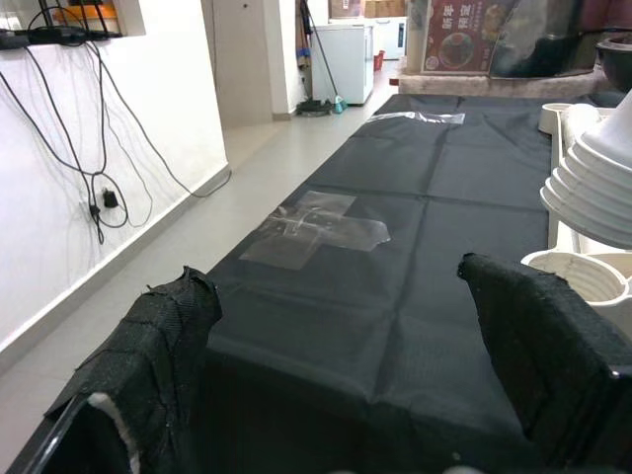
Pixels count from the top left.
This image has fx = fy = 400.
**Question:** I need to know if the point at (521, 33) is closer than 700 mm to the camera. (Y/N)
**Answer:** N

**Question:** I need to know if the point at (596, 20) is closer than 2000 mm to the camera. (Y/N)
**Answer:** Y

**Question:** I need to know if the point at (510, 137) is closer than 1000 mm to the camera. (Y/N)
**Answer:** Y

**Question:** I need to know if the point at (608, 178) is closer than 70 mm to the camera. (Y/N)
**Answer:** N

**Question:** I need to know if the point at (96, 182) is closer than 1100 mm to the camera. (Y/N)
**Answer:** N

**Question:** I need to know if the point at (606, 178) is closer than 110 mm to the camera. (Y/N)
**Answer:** N

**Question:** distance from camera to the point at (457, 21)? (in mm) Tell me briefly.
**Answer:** It's 1066 mm away.

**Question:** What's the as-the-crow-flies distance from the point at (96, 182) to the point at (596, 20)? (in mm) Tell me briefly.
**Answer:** ~1610 mm

